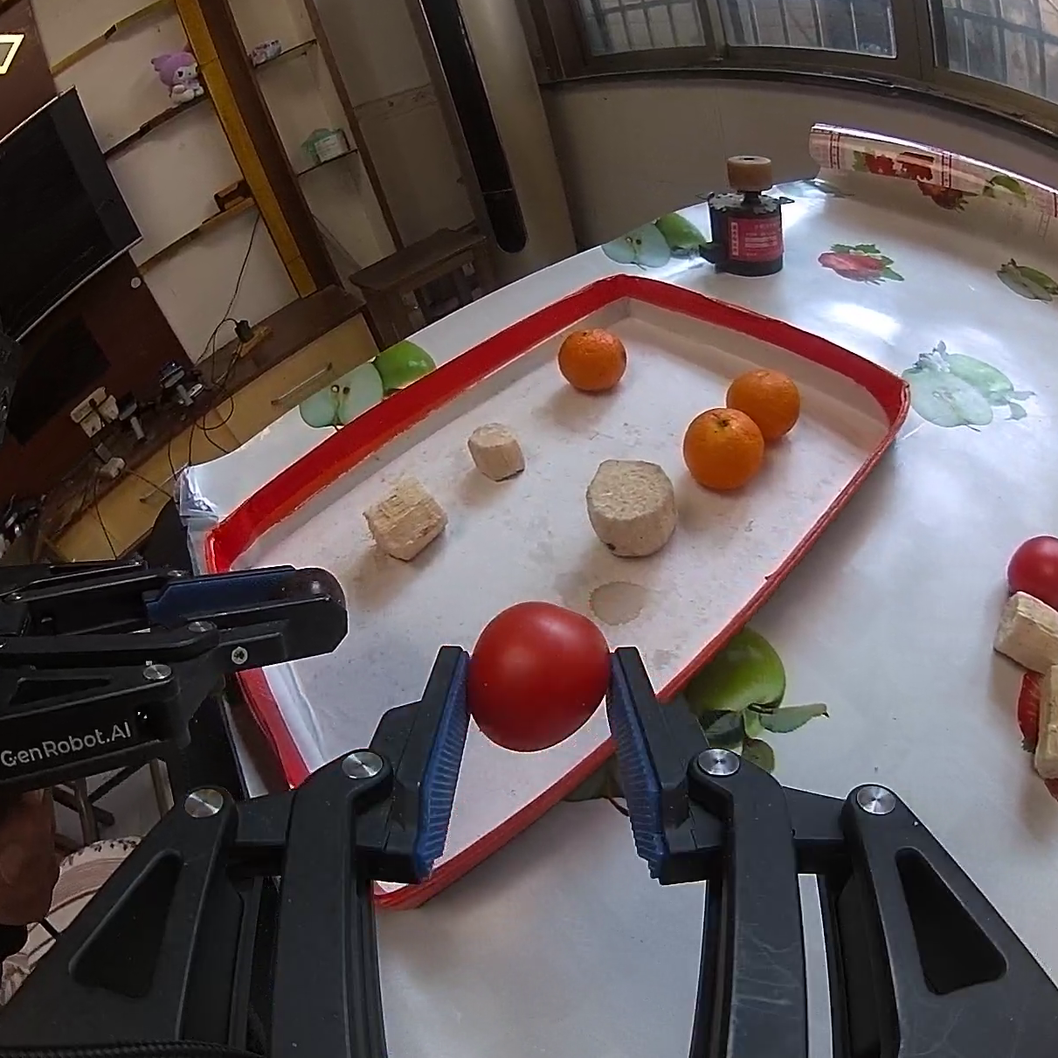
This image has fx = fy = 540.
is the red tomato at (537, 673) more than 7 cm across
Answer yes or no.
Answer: No.
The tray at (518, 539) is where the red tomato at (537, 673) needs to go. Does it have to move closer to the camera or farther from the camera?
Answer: farther
